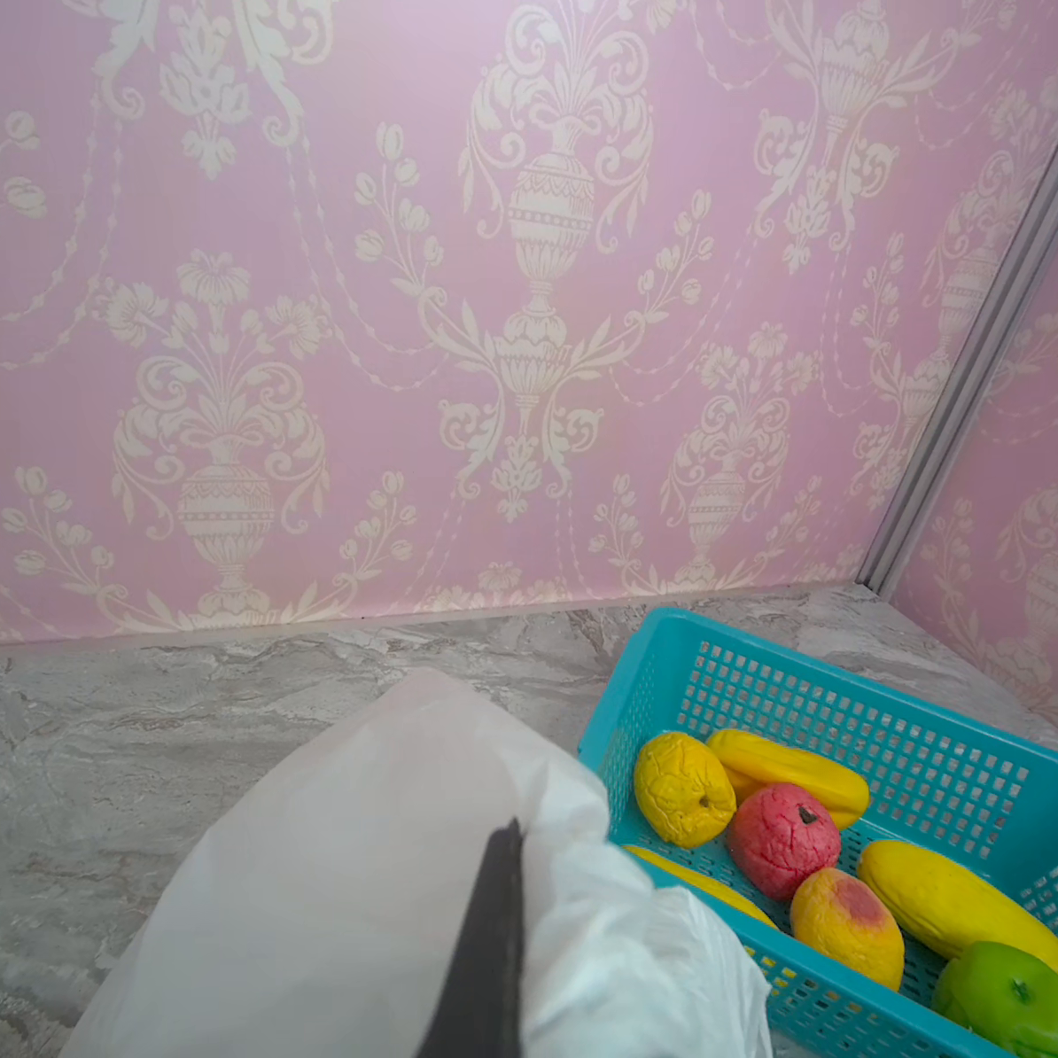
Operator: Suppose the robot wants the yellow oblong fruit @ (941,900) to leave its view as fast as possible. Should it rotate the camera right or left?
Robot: left
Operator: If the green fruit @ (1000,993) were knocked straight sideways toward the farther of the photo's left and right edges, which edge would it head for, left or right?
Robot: left
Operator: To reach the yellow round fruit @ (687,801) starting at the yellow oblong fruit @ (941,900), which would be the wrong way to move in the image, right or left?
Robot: right
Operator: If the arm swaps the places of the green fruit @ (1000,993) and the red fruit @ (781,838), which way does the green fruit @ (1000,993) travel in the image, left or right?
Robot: left
